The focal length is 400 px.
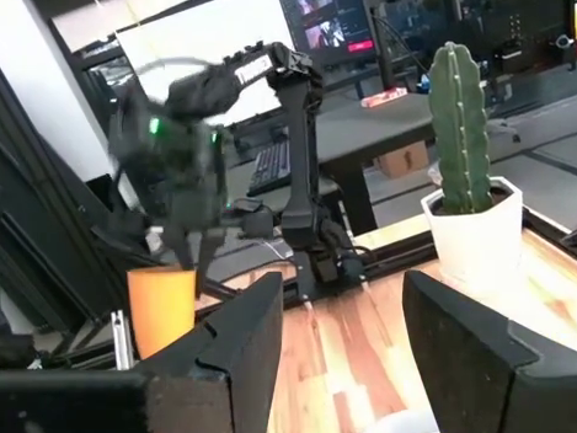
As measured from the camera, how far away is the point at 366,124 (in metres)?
1.232

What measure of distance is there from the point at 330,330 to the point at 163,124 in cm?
40.7

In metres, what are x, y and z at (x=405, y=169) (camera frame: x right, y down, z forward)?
(1.029, -0.415, 3.440)

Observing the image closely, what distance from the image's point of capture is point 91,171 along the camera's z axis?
11.264 ft

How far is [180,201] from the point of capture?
0.449 m

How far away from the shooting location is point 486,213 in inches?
20.28

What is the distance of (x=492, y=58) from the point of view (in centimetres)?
212.5

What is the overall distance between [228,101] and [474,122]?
32.5 centimetres

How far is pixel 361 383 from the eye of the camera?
0.520 m

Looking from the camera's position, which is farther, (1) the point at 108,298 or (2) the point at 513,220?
(1) the point at 108,298

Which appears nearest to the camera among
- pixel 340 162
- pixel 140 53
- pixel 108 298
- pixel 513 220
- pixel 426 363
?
pixel 426 363

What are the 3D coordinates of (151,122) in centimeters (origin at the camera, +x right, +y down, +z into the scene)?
(-13.9, -9.6, 41.3)

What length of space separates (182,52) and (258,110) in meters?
0.703

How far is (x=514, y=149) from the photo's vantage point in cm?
320.1

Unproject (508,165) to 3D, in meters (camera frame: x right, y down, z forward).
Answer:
(1.706, -0.395, 2.975)

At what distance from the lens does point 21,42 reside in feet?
10.153

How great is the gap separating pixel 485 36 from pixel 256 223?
2.170 meters

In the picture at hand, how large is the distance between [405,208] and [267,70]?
245.8 centimetres

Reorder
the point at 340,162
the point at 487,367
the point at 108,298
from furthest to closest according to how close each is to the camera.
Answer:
the point at 340,162 → the point at 108,298 → the point at 487,367

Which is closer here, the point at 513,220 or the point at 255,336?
the point at 255,336

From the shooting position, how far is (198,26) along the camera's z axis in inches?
117.11

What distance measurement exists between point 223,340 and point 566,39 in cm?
254.9

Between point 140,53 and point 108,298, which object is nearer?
point 108,298
